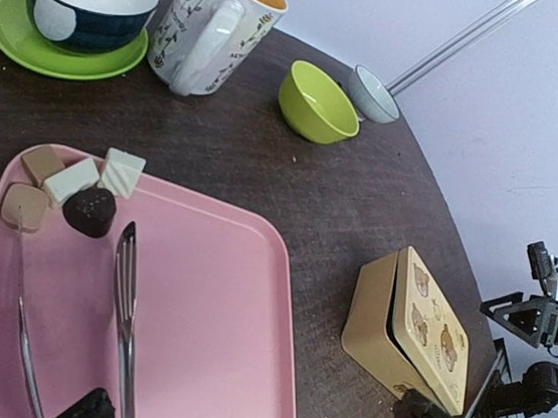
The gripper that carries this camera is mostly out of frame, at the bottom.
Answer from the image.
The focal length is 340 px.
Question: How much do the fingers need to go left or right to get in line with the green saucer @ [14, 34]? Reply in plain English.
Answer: Measured left/right from the fingertips, the green saucer @ [14, 34] sits 196mm left.

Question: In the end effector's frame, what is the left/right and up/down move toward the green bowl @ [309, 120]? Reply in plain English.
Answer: To line the gripper up with the green bowl @ [309, 120] in its own frame, it should move 58mm right and 59mm up.

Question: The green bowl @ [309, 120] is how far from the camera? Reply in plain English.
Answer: The green bowl @ [309, 120] sits 349mm from the camera.

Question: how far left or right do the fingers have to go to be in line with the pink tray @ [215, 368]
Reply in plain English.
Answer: To line the gripper up with the pink tray @ [215, 368], it needs to move 26mm left.

